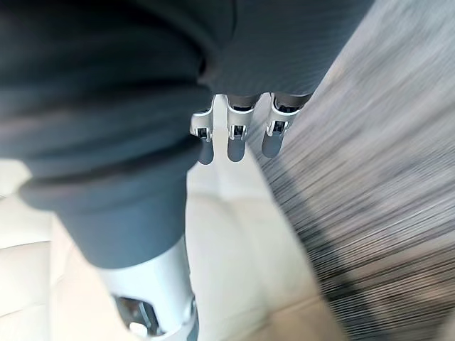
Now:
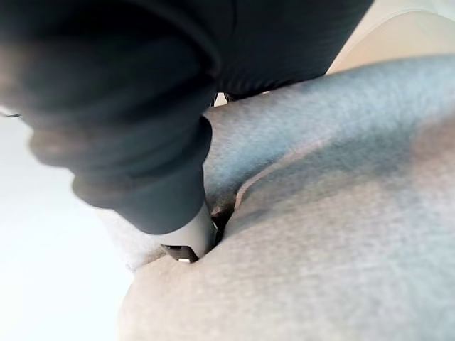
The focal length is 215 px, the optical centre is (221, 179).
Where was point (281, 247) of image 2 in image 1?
out of view
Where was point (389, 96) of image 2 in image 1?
out of view
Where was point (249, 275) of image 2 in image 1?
out of view
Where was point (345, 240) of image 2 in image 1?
out of view
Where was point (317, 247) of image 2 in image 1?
out of view
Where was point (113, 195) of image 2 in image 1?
moved
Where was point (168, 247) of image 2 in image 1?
on the gripper
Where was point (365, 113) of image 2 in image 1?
out of view
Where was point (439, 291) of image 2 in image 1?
out of view
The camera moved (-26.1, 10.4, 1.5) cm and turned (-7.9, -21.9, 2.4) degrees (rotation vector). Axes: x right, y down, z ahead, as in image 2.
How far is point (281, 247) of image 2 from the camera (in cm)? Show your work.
In image 1: out of view, so can't triangulate
Depth ~ 8.2 cm
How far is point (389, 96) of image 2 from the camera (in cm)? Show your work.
In image 1: out of view, so can't triangulate
Depth ~ 9.8 cm
